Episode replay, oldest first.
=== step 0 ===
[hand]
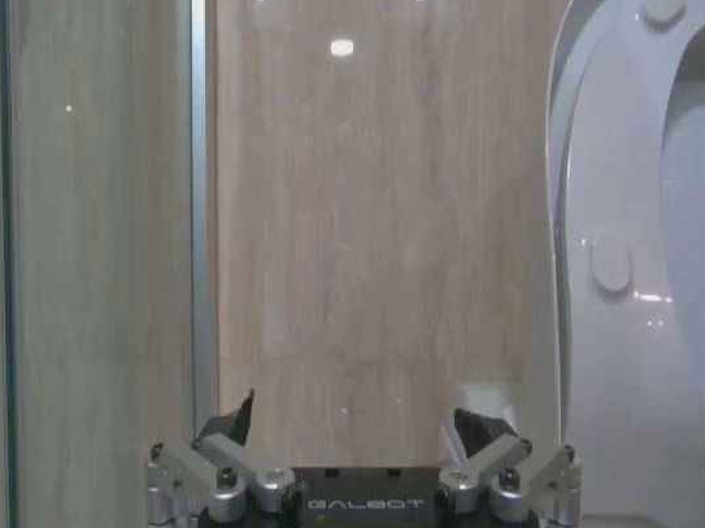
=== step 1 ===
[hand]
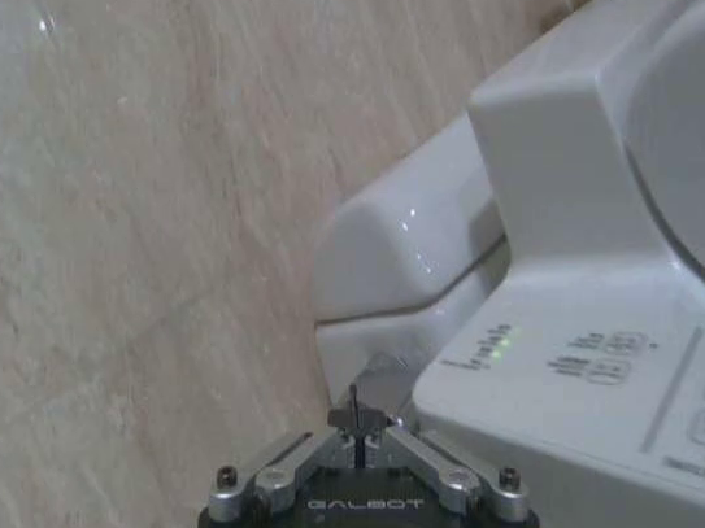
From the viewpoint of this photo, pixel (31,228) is 26 centimeters away.
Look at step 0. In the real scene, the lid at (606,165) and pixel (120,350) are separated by 63 centimeters, point to point.
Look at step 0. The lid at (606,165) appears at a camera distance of 38 centimeters.
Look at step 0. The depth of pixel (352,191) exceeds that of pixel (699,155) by 25 centimeters.
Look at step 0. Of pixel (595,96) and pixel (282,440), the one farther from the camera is pixel (282,440).
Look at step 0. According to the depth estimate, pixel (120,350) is 59 centimeters from the camera.
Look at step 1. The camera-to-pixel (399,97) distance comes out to 47 centimeters.
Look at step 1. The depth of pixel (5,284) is 24 centimeters.
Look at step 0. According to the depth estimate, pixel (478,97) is 68 centimeters from the camera.
